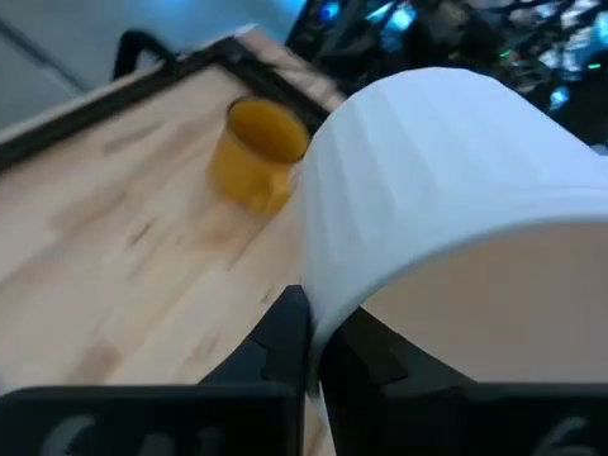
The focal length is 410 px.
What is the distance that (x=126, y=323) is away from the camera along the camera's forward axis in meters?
0.378

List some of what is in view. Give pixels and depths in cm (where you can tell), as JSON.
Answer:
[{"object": "yellow mug", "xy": [256, 151]}, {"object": "white mug", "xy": [456, 202], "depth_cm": 8.1}]

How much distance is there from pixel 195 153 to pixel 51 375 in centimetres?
32.6

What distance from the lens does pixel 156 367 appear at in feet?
1.212

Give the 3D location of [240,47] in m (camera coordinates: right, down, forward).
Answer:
(-0.114, -0.319, 0.720)

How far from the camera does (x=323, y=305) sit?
0.089 metres

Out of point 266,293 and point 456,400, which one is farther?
point 266,293

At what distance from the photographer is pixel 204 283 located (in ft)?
1.459

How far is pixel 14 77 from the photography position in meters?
1.456

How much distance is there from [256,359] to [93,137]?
0.505 m

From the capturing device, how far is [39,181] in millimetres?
416

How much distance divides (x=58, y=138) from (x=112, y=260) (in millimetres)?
170

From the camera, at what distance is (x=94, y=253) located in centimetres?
40.2

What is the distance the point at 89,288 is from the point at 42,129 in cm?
20.1

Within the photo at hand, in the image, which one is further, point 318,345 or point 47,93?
point 47,93

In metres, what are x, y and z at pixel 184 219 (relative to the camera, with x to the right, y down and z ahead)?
(-0.143, -0.010, 0.479)

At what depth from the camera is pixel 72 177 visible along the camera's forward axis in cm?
43.9

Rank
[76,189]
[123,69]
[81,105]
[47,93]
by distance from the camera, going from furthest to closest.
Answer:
[47,93], [123,69], [81,105], [76,189]
